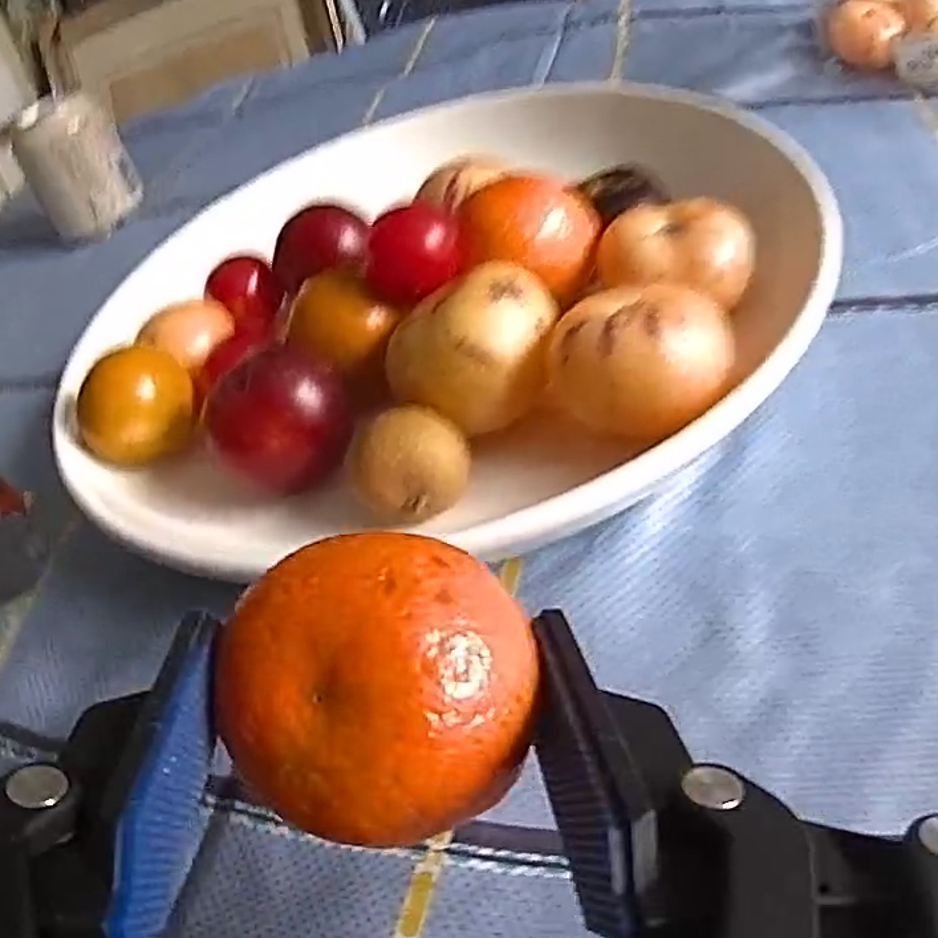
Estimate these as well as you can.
[request] Which one's nearer, the orange at [380, 661] or the white bowl at [564, 122]? Reply in plain English.
[reply] Of the white bowl at [564, 122] and the orange at [380, 661], the one nearer the lens is the orange.
[request] I need the width of the orange at [380, 661]. Reply in plain English.
[reply] The orange at [380, 661] has a width of 4.2 cm.
